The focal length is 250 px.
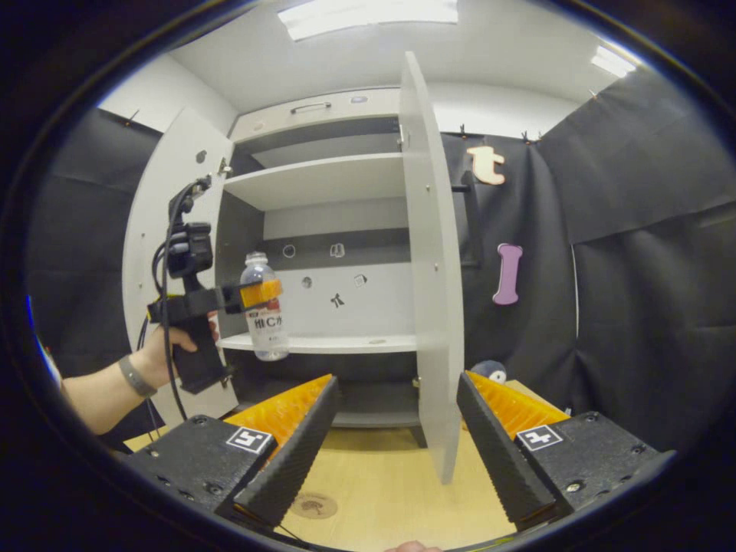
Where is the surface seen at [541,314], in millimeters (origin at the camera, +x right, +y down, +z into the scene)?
(786, 198, 902)

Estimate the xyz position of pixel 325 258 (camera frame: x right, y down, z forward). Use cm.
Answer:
(-14.5, -6.6, 82.2)

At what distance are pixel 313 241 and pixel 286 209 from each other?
172 millimetres

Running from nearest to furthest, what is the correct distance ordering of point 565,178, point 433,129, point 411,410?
point 433,129 → point 411,410 → point 565,178

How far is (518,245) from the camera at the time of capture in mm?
924

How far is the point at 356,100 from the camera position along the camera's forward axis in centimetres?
50.9

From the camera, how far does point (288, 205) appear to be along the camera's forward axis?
775mm

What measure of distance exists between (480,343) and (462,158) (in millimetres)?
1018

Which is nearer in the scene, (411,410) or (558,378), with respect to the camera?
(411,410)

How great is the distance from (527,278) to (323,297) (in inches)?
33.71

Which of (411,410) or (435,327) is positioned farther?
(411,410)

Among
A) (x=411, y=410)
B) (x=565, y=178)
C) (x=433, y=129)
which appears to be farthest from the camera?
(x=565, y=178)

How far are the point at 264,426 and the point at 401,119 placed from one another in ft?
2.064

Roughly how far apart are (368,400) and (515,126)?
5.478 ft

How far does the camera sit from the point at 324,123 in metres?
0.521

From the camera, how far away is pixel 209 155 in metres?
0.438

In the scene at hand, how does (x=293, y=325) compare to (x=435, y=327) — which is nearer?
(x=435, y=327)

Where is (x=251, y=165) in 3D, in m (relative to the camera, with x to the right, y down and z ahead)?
(-0.386, -0.400, 0.656)

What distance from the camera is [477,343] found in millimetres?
973

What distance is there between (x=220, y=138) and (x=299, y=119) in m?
0.220

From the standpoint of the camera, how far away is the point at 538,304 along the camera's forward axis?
906 mm

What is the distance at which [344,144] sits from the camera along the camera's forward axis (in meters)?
0.654

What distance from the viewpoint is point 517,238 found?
925mm
